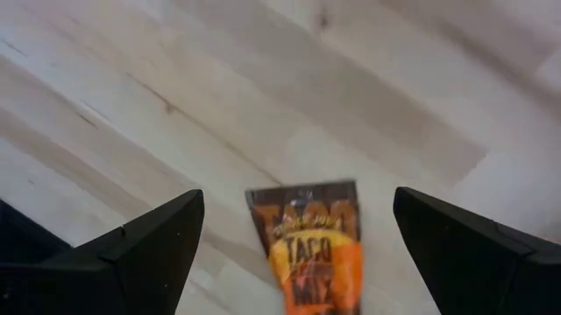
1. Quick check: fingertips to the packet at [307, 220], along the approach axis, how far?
Approx. 7.4cm.
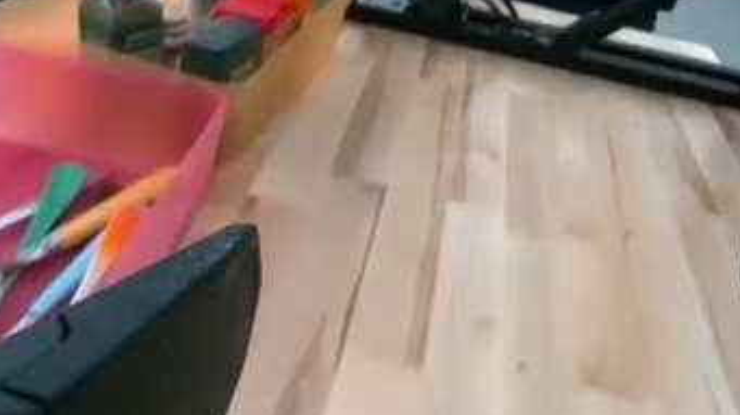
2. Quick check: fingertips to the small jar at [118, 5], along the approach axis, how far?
Approx. 36.8cm.
